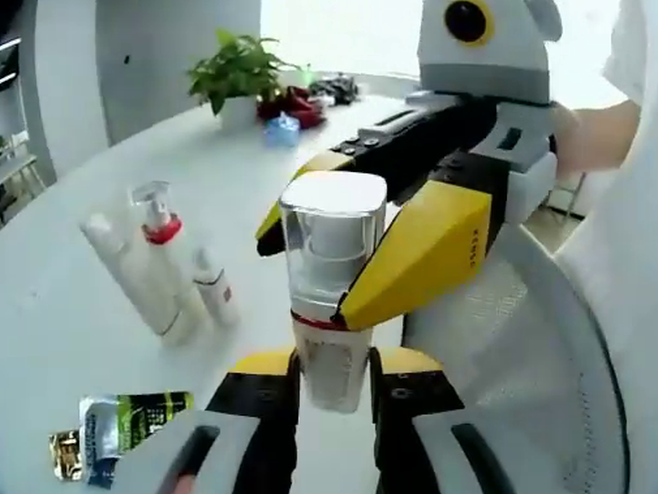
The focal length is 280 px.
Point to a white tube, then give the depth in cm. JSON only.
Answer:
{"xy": [129, 274], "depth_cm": 19.1}

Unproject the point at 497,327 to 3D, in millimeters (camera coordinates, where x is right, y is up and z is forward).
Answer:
(153, -76, 211)

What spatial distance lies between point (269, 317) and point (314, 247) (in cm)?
26.7

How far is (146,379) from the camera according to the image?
22.9 cm

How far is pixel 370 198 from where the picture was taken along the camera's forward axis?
0.225ft

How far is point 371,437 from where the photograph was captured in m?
0.210

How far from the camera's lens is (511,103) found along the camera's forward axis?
9.8 centimetres

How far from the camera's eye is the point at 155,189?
21.7 centimetres

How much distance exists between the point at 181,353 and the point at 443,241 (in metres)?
0.305

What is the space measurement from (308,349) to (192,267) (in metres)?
0.186

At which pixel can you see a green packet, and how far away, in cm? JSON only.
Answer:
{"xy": [129, 421], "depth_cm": 18.4}

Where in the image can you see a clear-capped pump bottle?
(332, 287)

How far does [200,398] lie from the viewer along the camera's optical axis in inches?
8.95

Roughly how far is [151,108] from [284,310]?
10.038 feet

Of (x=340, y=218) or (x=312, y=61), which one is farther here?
(x=312, y=61)

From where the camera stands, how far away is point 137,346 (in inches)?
10.19

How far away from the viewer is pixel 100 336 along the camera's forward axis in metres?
0.255

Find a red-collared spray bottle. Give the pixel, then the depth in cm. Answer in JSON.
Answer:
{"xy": [158, 254], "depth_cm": 22.8}

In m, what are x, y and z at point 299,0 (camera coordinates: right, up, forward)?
(-0.235, 1.947, 1.529)

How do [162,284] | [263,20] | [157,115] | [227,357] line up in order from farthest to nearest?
[157,115]
[263,20]
[227,357]
[162,284]

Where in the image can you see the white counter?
(25, 301)

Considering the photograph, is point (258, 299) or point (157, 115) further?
point (157, 115)

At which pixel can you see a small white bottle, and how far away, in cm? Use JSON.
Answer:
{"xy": [214, 287], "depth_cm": 24.7}
